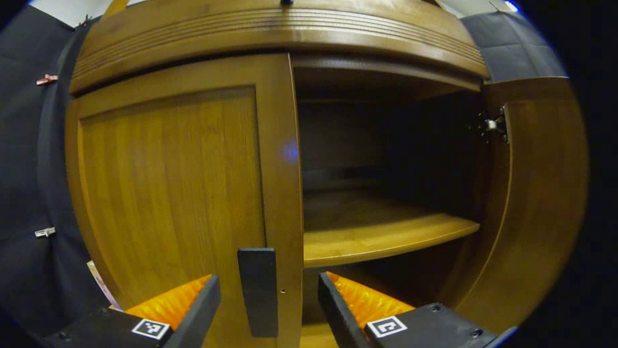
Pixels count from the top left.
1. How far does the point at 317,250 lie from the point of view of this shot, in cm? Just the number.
23.7
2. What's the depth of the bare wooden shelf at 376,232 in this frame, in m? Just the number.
0.280
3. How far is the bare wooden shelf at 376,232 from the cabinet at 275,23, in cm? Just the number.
30.4
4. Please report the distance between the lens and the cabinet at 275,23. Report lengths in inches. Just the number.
6.0
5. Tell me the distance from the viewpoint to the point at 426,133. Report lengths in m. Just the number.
0.377
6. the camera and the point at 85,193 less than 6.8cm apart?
No
